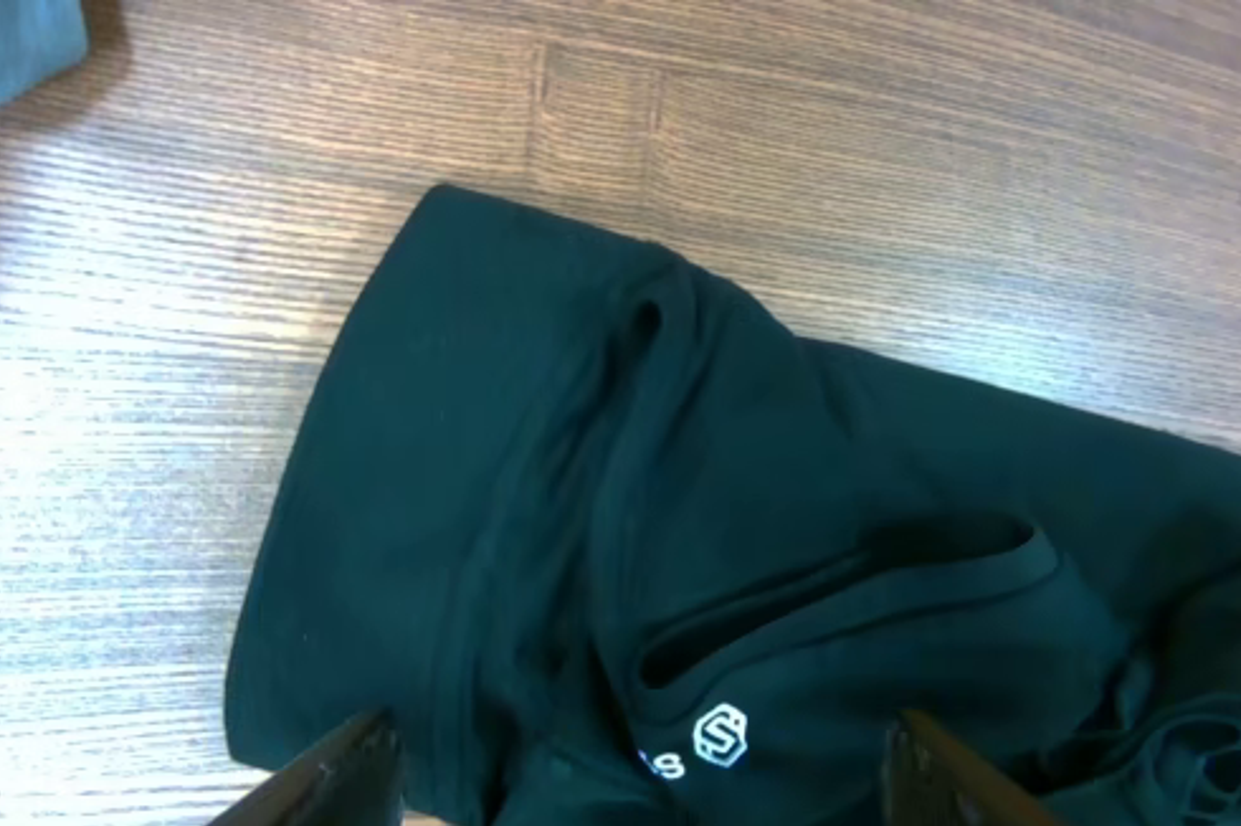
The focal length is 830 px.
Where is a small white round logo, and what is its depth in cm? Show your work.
Pixel: (720, 736)
Edges: (719, 703), (719, 766)
Apparent size = 766 − 703 = 63 px
Physical size ≈ 1.8 cm
Distance from the camera = focal length × physical size ÷ apparent size = 830 × 1.8 ÷ 63 = 23.7 cm
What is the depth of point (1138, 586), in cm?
31.7
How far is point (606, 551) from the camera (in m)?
0.232
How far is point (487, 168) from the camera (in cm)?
23.9
